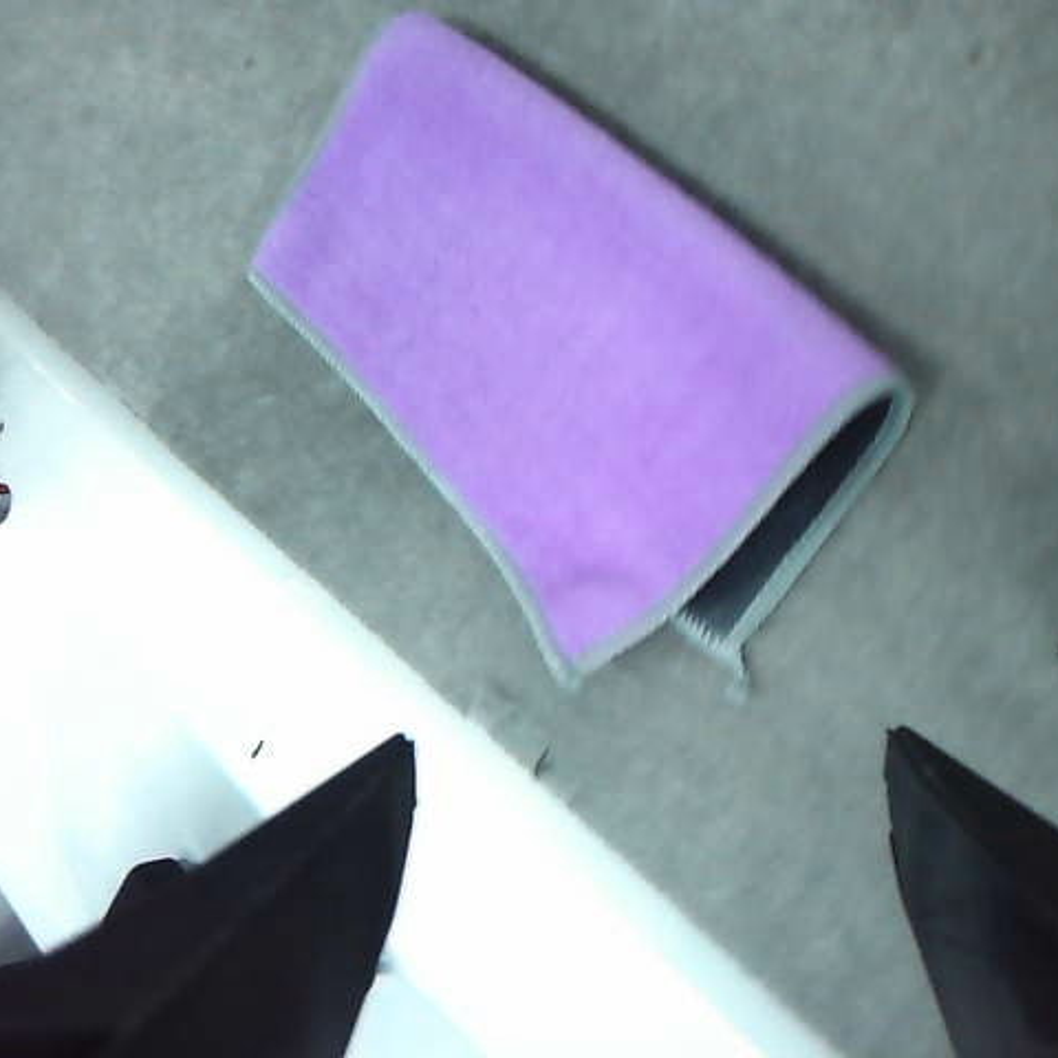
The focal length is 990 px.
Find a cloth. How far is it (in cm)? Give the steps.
Pixel: (616, 386)
Opposite edges: (444, 493), (678, 189)
Span in pixels = √((678 - 444)² + (493 - 189)²) = 384 px
Real span ≈ 12.4 cm
Depth = focal length · real span / span in pixels = 990 · 12.4 / 384 = 32.0 cm
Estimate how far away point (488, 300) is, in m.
0.334
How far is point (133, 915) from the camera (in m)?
0.082
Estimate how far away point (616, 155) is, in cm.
30.9
